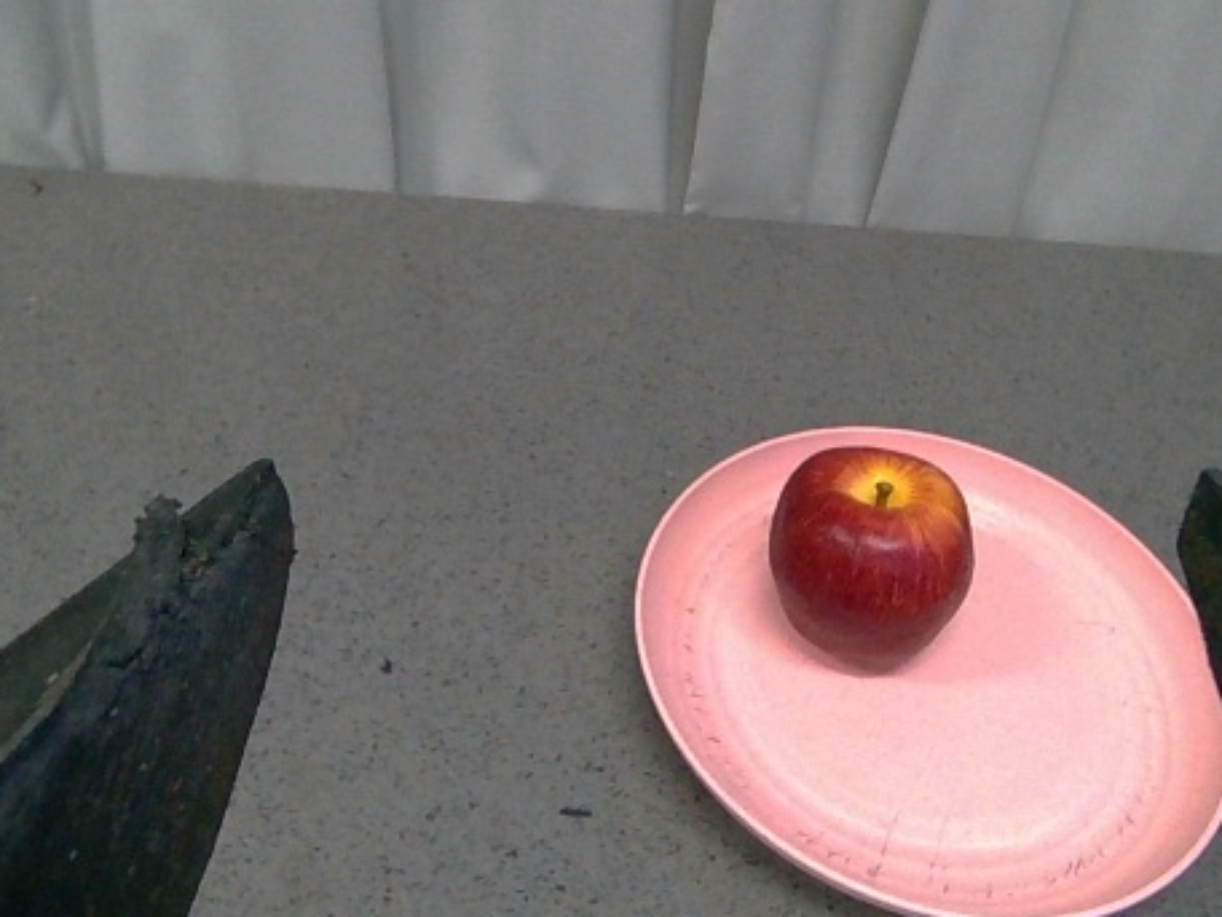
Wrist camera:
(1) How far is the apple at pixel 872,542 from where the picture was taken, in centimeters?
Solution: 39.1 cm
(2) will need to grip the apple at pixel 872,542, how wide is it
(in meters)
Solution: 0.076 m
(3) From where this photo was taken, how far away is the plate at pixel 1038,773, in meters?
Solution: 0.388 m
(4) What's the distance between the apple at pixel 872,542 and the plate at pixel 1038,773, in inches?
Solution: 4.1 in
